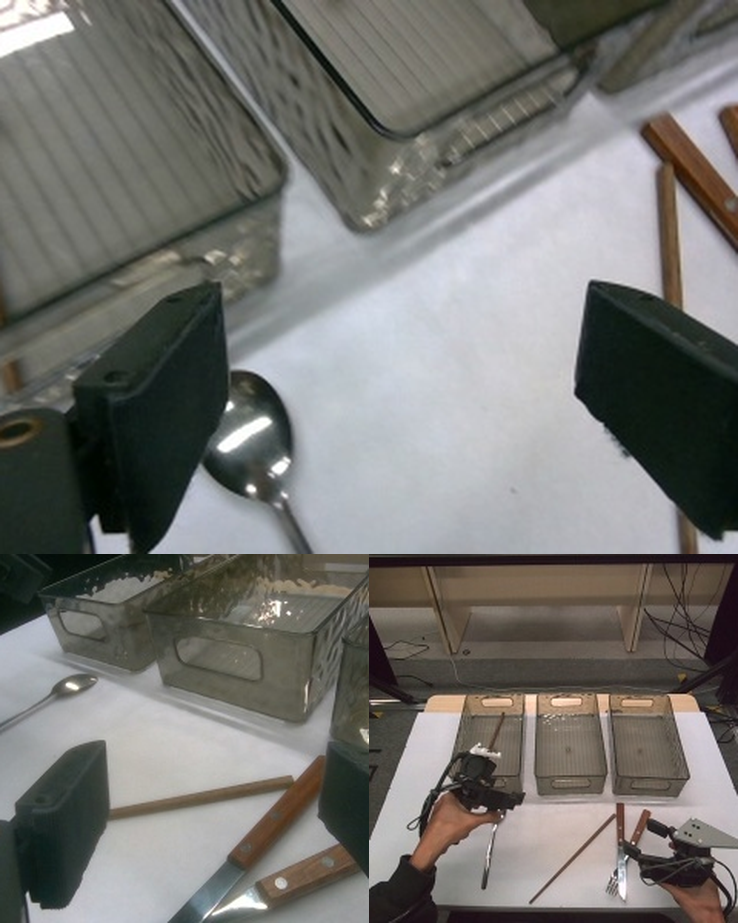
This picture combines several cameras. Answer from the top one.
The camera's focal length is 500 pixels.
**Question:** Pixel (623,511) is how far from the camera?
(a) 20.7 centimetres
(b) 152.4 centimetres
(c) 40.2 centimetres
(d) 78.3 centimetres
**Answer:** (a)

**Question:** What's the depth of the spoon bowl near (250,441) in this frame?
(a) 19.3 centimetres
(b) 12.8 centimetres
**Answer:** (a)

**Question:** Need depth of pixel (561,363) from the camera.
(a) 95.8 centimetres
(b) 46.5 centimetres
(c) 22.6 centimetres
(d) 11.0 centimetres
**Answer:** (c)

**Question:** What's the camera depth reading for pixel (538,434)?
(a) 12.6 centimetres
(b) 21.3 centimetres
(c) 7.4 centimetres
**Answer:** (b)

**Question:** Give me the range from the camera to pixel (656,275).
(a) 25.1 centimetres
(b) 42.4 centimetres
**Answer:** (a)

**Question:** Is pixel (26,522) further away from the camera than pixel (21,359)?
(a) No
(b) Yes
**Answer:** (a)

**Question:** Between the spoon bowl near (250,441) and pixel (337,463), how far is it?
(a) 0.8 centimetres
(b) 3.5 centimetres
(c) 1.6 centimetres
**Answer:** (b)

